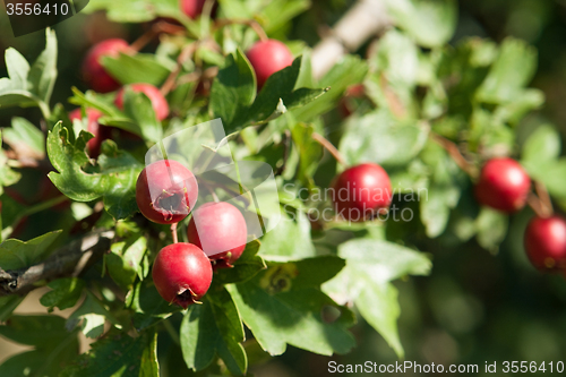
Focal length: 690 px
- camera-to-ripe red fruit @ (181, 274) distance: 0.108 m.
- proximity winner the green leaf @ (291, 313) vs the spot at (377, 156): The green leaf @ (291, 313).
- the spot at (377, 281) distance to camera: 0.145 m.
- camera-to-spot at (37, 138) distance: 0.144 m.
- d(the green leaf @ (291, 313), the ripe red fruit @ (181, 274)): 0.029 m.
- measured depth of the spot at (404, 25): 0.186 m.
